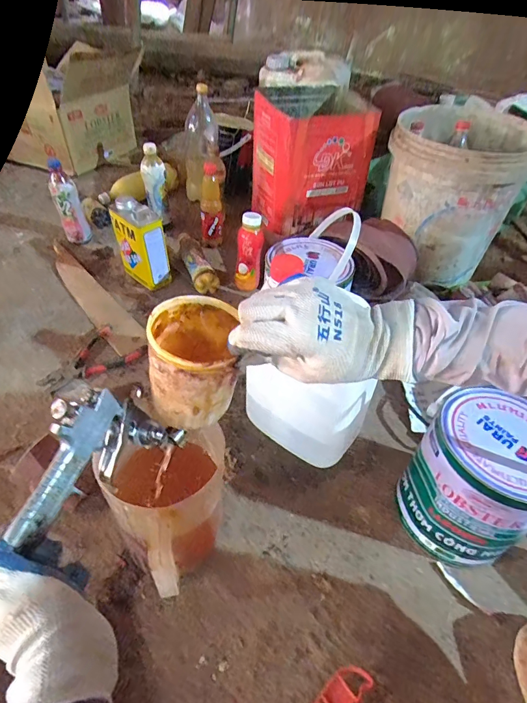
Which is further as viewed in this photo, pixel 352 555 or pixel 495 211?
pixel 495 211

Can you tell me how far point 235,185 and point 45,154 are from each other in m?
0.64

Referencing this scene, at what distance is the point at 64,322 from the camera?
879mm

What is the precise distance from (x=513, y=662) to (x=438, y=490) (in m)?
0.20

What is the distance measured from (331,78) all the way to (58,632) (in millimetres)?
1598

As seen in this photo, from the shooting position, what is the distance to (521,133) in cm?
95.4

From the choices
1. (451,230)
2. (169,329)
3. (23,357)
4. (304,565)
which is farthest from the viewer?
(451,230)

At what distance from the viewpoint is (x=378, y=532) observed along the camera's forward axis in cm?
57.8

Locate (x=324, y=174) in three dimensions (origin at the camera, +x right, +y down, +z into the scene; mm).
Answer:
(145, -417, 952)

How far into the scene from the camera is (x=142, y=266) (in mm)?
935

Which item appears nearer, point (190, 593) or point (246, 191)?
point (190, 593)

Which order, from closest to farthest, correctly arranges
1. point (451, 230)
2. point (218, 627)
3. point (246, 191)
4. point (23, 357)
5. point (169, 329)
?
1. point (169, 329)
2. point (218, 627)
3. point (23, 357)
4. point (451, 230)
5. point (246, 191)

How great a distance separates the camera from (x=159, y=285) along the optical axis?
968 mm

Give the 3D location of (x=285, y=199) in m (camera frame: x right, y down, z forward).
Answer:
(0.054, -0.374, 0.992)

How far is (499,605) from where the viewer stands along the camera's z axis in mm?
520

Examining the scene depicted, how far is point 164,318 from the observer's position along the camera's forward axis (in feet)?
1.16

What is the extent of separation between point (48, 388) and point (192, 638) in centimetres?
48.5

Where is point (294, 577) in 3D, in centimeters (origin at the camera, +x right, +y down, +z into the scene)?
(4.1, 29.7, 53.0)

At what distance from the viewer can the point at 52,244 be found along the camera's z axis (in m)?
1.08

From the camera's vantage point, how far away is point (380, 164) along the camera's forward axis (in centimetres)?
138.7

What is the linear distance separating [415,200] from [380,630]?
81.1cm

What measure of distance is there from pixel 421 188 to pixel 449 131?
31.1cm

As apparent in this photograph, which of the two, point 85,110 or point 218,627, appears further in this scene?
point 85,110
